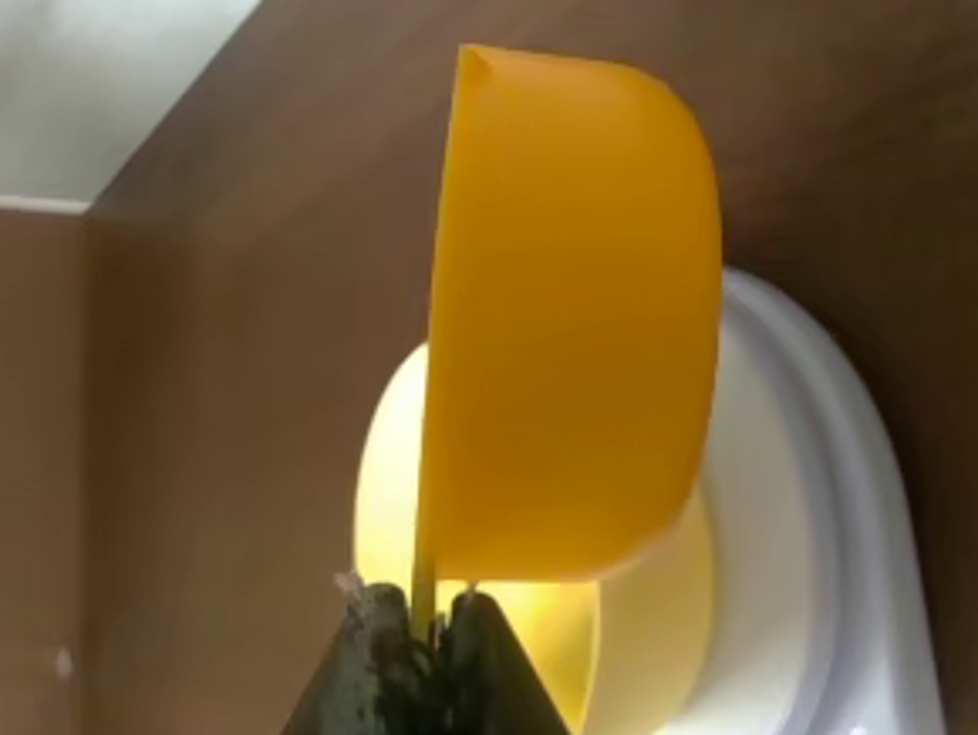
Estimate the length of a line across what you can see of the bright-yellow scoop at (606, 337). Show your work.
True size ~ 2.6 cm
Opposite edges: (429, 325), (715, 345)
Size in the image = sqrt((715 - 429)**2 + (345 - 325)**2) = 287 px
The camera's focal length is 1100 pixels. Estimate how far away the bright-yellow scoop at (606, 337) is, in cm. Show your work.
Depth = focal length * true size / size in the image = 1100 * 2.6 / 287 = 10.0 cm
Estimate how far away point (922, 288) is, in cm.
26.8
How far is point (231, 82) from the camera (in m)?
0.73
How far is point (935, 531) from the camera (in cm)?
25.9
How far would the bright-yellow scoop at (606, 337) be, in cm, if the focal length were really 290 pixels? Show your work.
Depth = focal length * true size / size in the image = 290 * 2.6 / 287 = 2.6 cm
